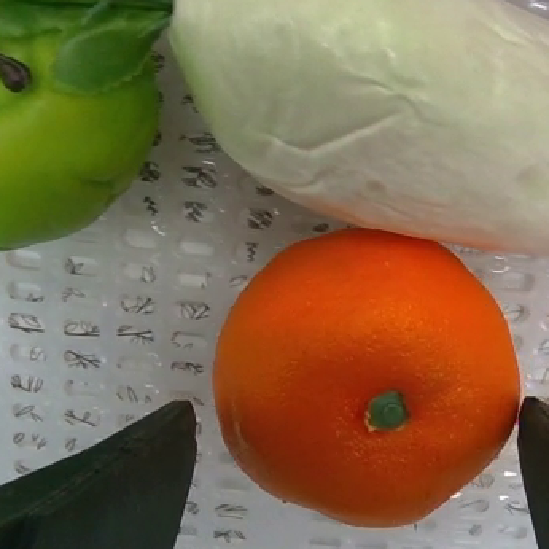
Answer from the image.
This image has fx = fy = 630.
**Question:** Which way should the camera pan to bring the toy orange seen at [366, 377] to the centre of the view, left or right?
**Answer:** Right

**Question:** In a list sorted by decreasing x-coordinate, would an object exactly at the image centre come before or after the toy orange seen at [366, 377]?
**Answer:** After

